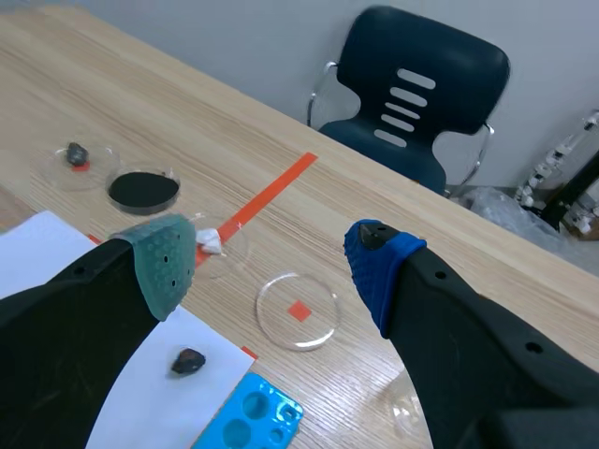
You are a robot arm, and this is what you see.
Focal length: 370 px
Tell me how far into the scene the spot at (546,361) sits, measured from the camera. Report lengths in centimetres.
The spot at (546,361) sits about 6.5cm away.
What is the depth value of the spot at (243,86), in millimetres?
1300mm, roughly.
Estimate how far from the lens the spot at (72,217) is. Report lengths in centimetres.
Its depth is about 42.1cm.
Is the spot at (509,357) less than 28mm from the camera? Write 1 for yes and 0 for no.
0
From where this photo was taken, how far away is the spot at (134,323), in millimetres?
106mm, roughly.
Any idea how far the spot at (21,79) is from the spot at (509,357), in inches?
Around 29.5in.
